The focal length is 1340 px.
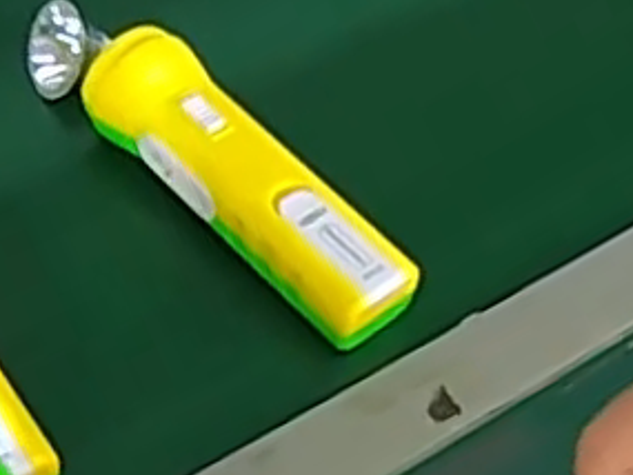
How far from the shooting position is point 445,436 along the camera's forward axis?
508mm

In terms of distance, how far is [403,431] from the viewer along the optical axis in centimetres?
50.8

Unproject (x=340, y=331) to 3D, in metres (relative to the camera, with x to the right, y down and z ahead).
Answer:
(0.009, 0.037, 0.521)

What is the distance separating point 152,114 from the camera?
55.7cm

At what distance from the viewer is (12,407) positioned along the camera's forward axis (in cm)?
46.5

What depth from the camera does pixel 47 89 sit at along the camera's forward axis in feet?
1.994

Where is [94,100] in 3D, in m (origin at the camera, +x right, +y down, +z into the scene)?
(-0.096, -0.059, 0.575)

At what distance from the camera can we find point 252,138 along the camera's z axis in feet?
1.823

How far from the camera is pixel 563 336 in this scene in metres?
0.545

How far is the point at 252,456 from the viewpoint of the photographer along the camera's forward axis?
495 mm

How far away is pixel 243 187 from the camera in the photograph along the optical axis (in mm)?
540

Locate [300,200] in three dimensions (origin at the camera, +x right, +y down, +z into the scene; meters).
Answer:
(-0.007, -0.015, 0.537)
